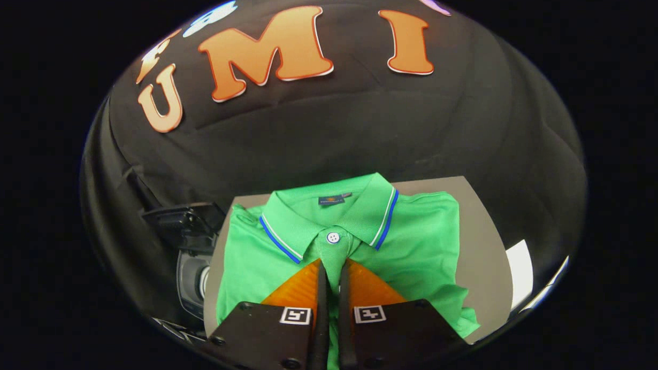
**Question:** Depth reading at the surface at <205, 101>? Use cm. Use a full sentence.
**Answer:** The range from the camera to the surface at <205, 101> is 35.8 cm.

**Question:** At what distance from the camera does the surface at <407, 118> appear? Use cm. Use a full sentence.
**Answer:** The picture puts the surface at <407, 118> at a depth of 43.9 cm.

**Question:** Let me check the distance from the surface at <338, 172> to the surface at <320, 62>. Use cm. Use a full sentence.
**Answer:** The real-world distance between the surface at <338, 172> and the surface at <320, 62> is approximately 42.9 cm.

**Question:** What is the distance between the camera and the surface at <326, 167>? Use cm. Use a full sentence.
**Answer:** The depth of the surface at <326, 167> is 60.3 cm.

**Question:** Depth of the surface at <320, 62> from the viewer? Use cm. Use a full sentence.
**Answer:** From the lens, the surface at <320, 62> is about 31.8 cm away.

**Question:** If you stretched a string from the surface at <326, 167> straight to the surface at <205, 101>, how long would it be? Use cm. Use a full sentence.
**Answer:** The 3D distance between the surface at <326, 167> and the surface at <205, 101> comes to 50.1 cm.

